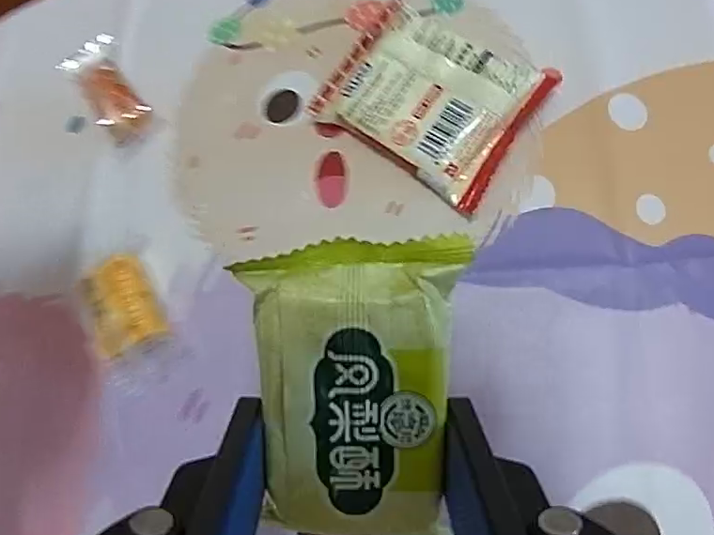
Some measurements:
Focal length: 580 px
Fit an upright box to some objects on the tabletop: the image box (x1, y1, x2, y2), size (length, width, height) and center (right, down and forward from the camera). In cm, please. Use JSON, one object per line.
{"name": "orange wrapped candy", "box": [84, 252, 170, 359], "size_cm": [4.1, 3.9, 1.7], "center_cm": [-10.4, 1.8, 23.9]}
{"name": "orange wrapped candy", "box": [58, 34, 152, 144], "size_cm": [9.3, 3.4, 2.0], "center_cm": [-13.9, -9.9, 27.5]}

